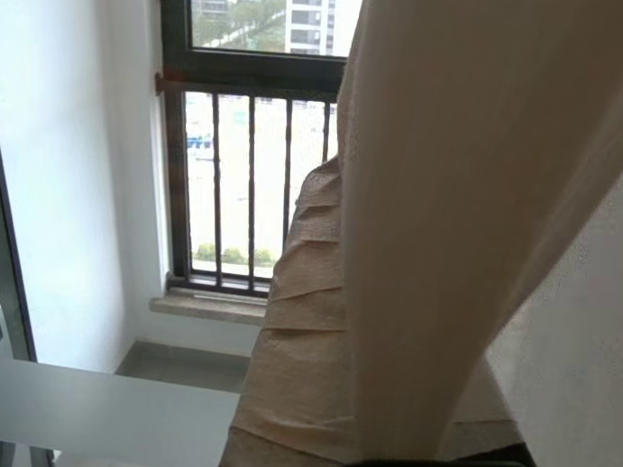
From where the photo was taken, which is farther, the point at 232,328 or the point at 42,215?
the point at 232,328

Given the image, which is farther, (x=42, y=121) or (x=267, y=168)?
(x=267, y=168)

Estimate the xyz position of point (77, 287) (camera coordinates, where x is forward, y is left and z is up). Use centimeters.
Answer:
(161.6, 63.9, -15.0)

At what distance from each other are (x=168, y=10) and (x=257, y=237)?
769mm

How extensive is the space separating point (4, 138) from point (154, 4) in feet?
2.136

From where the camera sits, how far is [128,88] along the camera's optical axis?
5.563 ft

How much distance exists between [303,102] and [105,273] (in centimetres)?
79.1

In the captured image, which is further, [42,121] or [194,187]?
[194,187]

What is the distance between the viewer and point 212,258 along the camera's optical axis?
2.034 metres

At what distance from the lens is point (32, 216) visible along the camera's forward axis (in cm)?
136.7

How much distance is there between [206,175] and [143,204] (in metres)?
0.221

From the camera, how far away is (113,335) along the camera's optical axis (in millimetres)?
1873

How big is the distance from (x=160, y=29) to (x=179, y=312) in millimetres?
910

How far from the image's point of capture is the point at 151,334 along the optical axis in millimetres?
2033

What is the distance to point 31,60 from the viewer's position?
1.283m

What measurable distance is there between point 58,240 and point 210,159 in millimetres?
569

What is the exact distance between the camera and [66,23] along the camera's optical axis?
139.8 centimetres

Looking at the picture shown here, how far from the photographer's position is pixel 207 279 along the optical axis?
2.066 metres

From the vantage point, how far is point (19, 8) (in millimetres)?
1221

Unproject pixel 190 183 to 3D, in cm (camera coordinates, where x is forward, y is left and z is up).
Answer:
(192.4, 39.3, 16.2)

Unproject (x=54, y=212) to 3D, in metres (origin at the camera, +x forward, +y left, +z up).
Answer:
(1.460, 0.640, 0.051)
